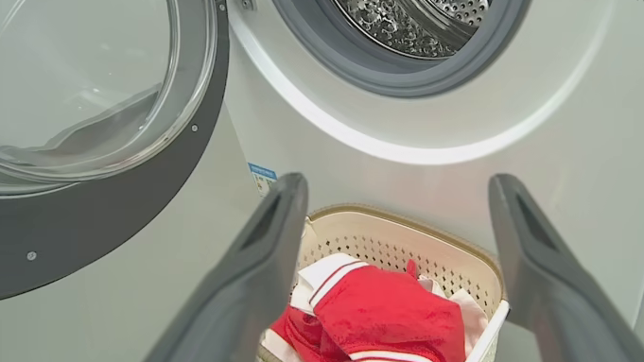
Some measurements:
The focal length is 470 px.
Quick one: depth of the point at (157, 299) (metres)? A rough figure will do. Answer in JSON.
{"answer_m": 0.77}
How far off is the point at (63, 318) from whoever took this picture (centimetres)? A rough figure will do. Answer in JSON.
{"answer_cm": 78}
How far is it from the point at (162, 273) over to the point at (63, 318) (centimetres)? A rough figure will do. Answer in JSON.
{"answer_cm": 16}
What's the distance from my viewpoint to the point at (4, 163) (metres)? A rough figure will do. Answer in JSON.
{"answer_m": 0.40}
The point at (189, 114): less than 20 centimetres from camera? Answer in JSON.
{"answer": false}
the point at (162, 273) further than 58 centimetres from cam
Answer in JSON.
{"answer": true}
